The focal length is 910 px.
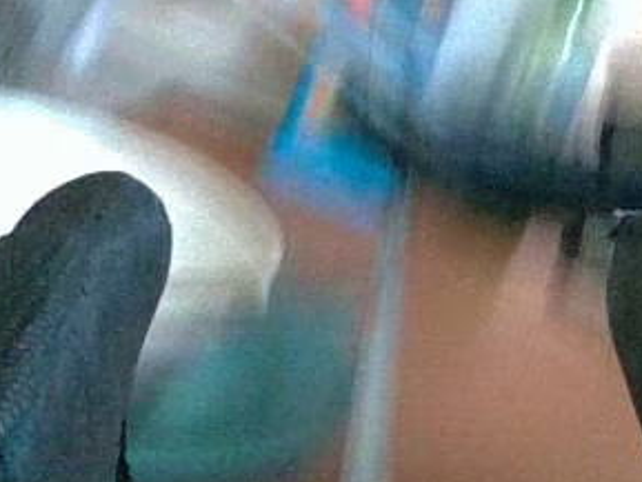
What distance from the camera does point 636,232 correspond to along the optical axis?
9.7cm

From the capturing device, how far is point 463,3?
2.682ft

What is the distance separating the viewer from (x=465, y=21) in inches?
32.36

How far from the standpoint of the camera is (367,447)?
37.3 centimetres

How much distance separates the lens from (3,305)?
0.07 m

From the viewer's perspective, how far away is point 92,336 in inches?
2.98

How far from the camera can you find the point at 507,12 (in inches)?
32.17

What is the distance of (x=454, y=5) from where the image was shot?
31.47 inches

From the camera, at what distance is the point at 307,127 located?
73.3cm
